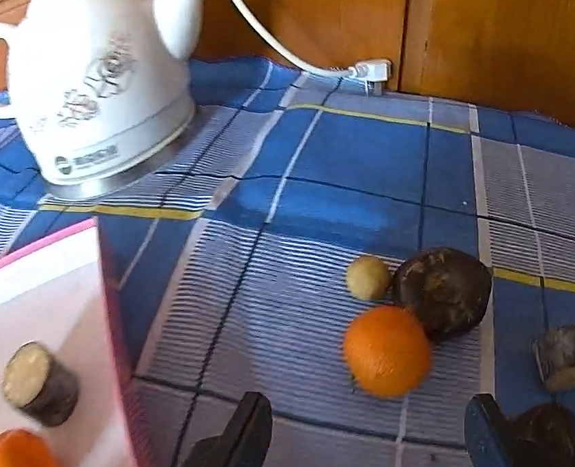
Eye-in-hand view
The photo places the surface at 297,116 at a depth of 35 cm.
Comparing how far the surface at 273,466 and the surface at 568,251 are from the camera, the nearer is the surface at 273,466.
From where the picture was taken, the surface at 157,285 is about 23 cm away.
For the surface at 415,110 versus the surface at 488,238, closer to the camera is the surface at 488,238.
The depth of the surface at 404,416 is 17 cm.
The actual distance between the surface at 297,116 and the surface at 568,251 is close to 24 cm.
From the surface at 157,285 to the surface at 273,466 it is 12 cm.
